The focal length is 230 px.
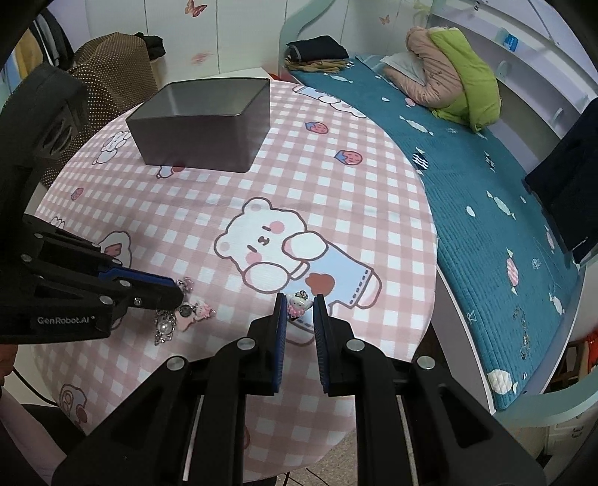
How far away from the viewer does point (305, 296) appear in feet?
0.54

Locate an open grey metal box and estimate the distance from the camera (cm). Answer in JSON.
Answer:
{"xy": [202, 123], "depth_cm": 17.1}

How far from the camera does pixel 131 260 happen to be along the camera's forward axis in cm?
16.6

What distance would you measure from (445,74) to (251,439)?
137.6 centimetres

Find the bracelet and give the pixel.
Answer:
[168, 322]

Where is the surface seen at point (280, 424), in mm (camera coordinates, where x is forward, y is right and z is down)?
(119, -12, 121)

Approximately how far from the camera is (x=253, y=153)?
0.22m

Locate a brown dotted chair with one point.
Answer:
(112, 75)

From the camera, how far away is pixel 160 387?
0.05m

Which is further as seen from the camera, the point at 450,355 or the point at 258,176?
the point at 450,355

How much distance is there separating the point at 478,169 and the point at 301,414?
107.9 centimetres

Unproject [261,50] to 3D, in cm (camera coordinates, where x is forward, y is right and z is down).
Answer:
(101.5, -22.3, -115.5)

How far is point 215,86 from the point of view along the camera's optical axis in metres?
0.20

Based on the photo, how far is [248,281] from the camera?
0.17 meters

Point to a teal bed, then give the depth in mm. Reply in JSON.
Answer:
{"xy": [486, 194], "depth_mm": 653}

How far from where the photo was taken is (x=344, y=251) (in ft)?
0.61

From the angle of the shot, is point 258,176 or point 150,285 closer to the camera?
point 150,285

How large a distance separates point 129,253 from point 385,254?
0.747 ft

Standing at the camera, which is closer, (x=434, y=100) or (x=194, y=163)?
(x=194, y=163)

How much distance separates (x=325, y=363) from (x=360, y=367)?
13 millimetres

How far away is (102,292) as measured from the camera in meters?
0.08
